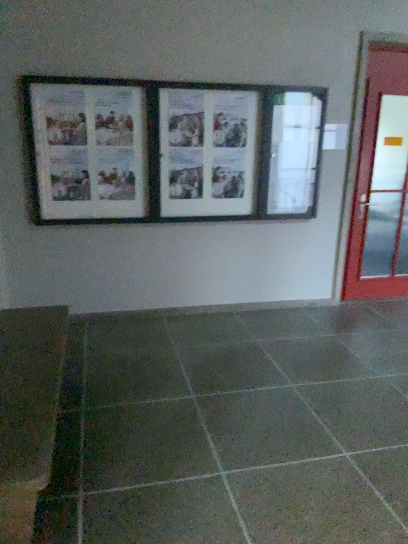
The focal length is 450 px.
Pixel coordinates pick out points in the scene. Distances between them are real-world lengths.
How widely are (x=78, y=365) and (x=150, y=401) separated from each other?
0.68m

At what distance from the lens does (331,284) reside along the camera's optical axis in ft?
14.8

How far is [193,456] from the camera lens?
7.70 ft

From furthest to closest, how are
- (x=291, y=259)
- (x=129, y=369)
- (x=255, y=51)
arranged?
(x=291, y=259)
(x=255, y=51)
(x=129, y=369)

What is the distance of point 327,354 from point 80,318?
2.10 metres

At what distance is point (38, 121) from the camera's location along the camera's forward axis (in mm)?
3494

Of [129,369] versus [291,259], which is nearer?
[129,369]

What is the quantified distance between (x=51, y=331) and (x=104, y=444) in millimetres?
726

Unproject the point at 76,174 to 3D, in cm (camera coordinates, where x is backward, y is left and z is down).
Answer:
(-368, 103, -74)

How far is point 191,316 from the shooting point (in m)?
4.15

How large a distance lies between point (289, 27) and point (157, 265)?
89.6 inches

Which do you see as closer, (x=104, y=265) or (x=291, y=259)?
(x=104, y=265)

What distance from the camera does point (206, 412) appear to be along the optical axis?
273 cm

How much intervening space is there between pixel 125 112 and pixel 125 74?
0.29m

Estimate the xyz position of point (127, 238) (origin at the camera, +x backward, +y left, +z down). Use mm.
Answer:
(-3936, 654, -242)

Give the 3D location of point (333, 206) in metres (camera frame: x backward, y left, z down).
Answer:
(-4.28, -1.23, -0.56)

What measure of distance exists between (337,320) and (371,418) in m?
1.52

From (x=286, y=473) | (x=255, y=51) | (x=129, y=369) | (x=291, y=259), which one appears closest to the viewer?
(x=286, y=473)

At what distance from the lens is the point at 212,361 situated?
336cm

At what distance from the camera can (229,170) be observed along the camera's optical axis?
3971 millimetres

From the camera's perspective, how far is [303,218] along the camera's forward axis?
4.26 meters

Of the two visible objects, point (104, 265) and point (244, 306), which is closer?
point (104, 265)

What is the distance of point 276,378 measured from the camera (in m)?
3.13
